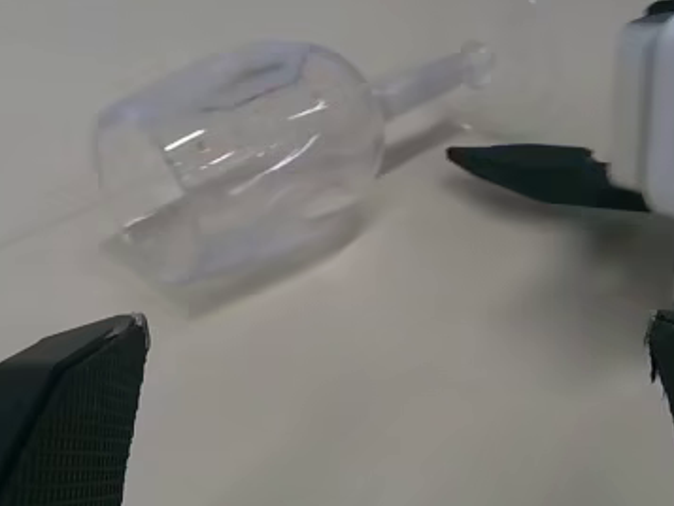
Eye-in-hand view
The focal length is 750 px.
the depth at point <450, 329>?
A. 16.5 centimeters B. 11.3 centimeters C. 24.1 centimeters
C
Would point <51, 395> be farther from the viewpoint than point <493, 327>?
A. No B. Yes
A
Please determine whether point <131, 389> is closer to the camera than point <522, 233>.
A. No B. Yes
B
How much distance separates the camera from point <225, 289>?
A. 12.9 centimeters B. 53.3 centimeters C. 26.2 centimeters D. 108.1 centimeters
C
